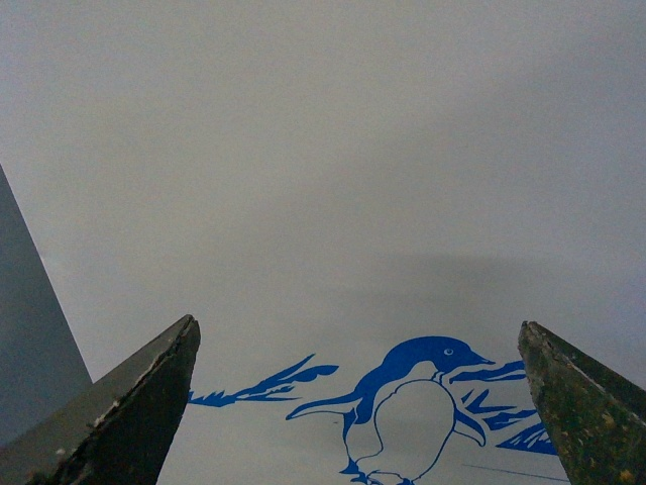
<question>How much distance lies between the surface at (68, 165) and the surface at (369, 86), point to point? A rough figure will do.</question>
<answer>152mm</answer>
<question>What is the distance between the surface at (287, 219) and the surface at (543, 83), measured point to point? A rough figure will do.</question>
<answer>117mm</answer>
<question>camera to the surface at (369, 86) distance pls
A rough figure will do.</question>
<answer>158mm</answer>
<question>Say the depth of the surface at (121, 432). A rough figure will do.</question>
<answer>69mm</answer>
